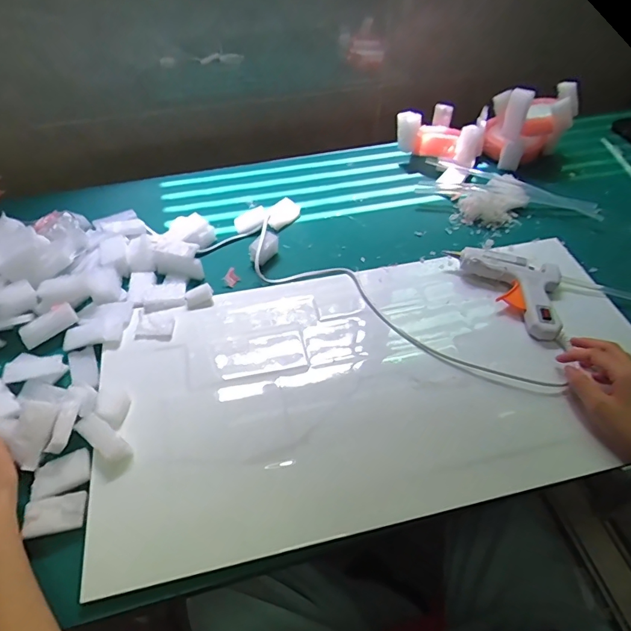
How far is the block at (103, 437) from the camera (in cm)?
41.6
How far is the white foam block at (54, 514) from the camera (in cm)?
38.2
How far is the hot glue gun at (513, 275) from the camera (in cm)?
53.9
